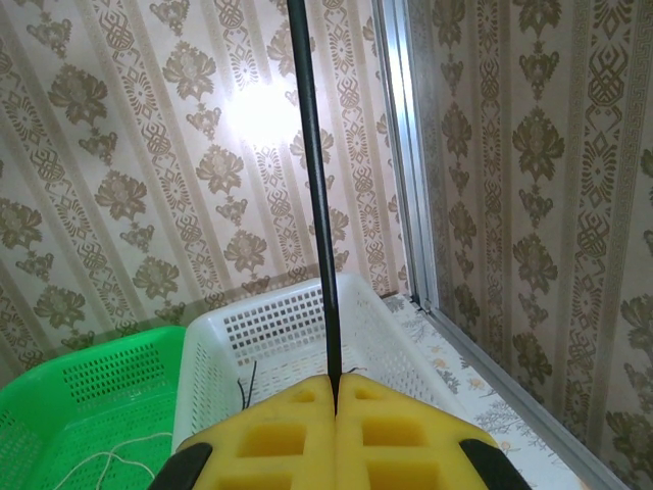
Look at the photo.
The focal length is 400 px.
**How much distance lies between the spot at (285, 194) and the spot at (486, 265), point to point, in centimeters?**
The distance of the spot at (285, 194) from the spot at (486, 265) is about 31.2 cm.

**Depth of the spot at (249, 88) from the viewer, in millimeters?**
The distance between the lens and the spot at (249, 88) is 554 mm.

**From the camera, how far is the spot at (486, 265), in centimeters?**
The spot at (486, 265) lies at roughly 54.1 cm from the camera.

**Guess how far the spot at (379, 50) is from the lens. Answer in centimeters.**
Seen from the camera, the spot at (379, 50) lies at a depth of 58.0 cm.

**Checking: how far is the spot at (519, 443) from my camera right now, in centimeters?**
The camera sees the spot at (519, 443) at a depth of 42.4 cm.

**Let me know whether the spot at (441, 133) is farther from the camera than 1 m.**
no

